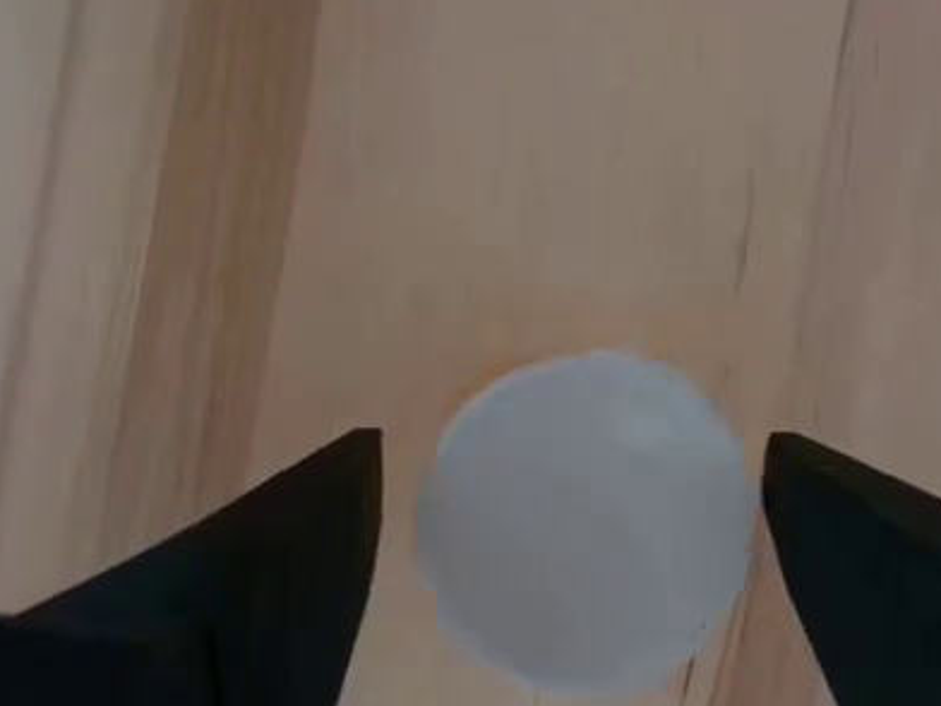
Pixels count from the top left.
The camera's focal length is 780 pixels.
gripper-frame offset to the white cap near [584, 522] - left 0.002 metres / down 0.000 metres / back 0.012 metres
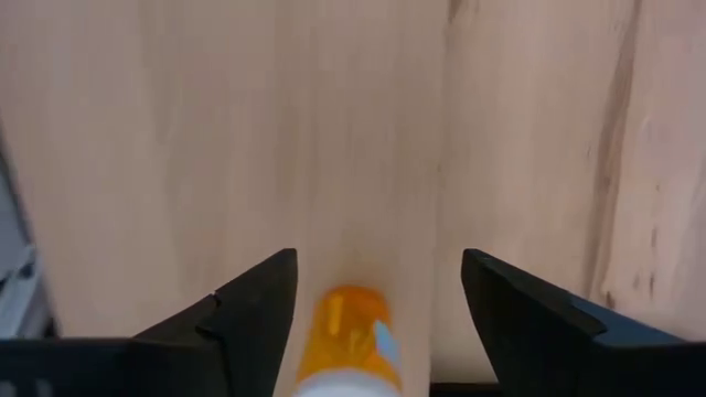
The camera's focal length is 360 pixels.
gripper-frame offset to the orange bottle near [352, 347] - left 0.010 metres / down 0.038 metres / forward 0.006 metres
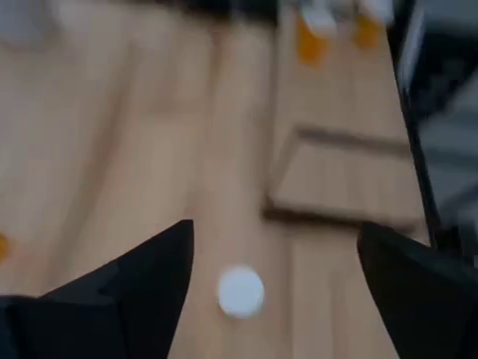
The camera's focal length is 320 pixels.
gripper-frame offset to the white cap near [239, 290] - left 0.024 metres / down 0.151 metres / forward 0.162 metres
